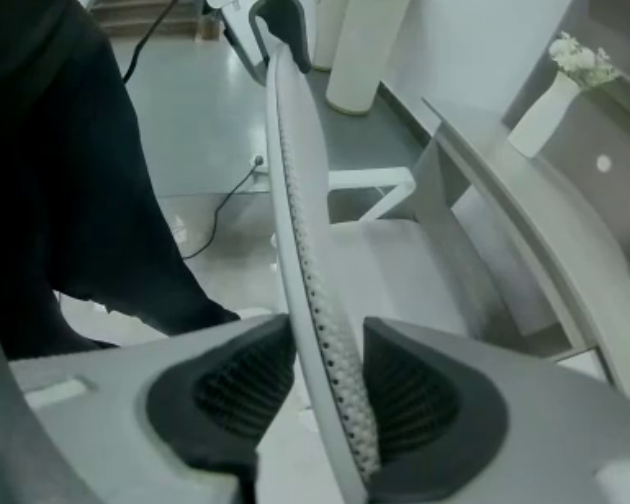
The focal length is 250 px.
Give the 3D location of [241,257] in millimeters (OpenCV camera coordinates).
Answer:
(-311, 30, 1041)

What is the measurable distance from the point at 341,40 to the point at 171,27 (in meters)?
1.750

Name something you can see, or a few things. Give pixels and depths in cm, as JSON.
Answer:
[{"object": "backrest", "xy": [298, 189], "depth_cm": 12.0}]

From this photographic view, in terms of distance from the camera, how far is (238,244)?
41.88 inches

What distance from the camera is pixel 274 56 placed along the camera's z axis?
213 mm

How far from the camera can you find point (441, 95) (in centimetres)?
100.6

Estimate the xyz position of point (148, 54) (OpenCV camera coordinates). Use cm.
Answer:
(-132.4, -141.1, 129.5)

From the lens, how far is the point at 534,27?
1.490 feet

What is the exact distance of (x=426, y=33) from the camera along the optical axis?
946 millimetres

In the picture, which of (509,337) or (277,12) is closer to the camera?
(277,12)

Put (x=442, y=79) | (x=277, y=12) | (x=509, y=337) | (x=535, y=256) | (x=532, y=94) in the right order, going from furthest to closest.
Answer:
(x=442, y=79), (x=509, y=337), (x=532, y=94), (x=535, y=256), (x=277, y=12)

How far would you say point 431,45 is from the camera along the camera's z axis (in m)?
0.947

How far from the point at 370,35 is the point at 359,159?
65.3 centimetres

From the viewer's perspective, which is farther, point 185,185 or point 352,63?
point 352,63

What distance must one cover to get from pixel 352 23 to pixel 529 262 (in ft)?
4.179

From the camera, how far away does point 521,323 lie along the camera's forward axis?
0.745 metres

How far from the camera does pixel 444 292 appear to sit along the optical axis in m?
0.703

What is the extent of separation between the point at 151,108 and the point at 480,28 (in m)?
1.646
